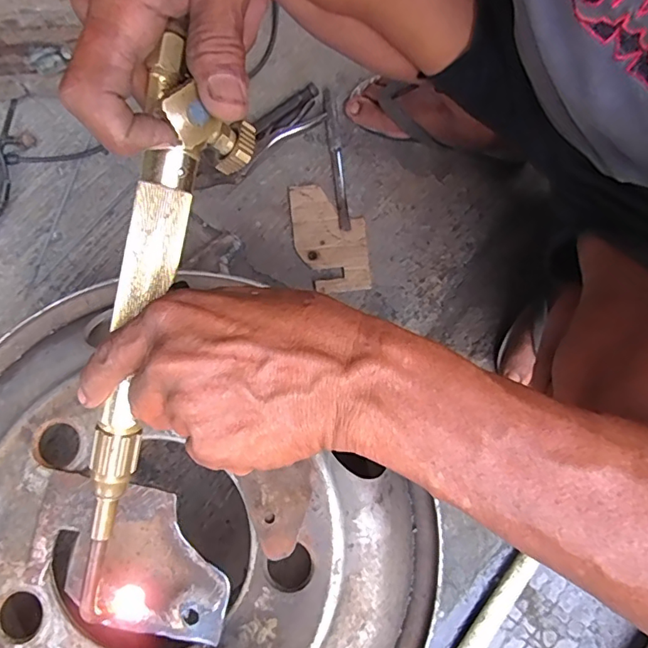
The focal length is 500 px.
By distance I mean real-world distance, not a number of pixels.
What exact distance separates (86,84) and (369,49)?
337 millimetres

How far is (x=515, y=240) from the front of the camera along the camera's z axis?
66.5 cm

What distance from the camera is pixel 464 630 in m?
0.543

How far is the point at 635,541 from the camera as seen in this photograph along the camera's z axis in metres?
0.175

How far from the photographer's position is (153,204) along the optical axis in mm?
246

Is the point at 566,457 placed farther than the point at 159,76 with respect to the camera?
No

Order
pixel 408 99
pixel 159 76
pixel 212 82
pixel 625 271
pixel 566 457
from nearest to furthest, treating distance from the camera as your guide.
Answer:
pixel 566 457
pixel 212 82
pixel 159 76
pixel 625 271
pixel 408 99

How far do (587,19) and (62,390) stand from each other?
1.356 ft

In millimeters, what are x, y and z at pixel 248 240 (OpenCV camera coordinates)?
(-98, -107, 645)

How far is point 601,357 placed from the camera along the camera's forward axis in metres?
0.278

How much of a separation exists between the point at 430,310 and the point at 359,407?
18.00 inches

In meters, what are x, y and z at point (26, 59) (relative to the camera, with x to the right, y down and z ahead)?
(-0.352, -0.313, 0.592)

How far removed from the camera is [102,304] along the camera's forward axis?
440 mm

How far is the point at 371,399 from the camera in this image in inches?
7.86

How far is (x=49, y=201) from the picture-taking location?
25.64 inches

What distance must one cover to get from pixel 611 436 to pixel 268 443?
130mm

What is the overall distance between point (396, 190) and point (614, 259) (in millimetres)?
366

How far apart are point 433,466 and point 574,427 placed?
5.3cm

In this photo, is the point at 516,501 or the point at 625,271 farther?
the point at 625,271

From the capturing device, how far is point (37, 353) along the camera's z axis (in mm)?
413

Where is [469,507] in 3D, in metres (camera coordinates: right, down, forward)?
(0.057, 0.072, 0.196)

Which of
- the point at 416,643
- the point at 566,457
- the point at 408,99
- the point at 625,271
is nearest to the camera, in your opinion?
the point at 566,457

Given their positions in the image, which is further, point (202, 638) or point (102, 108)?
point (202, 638)
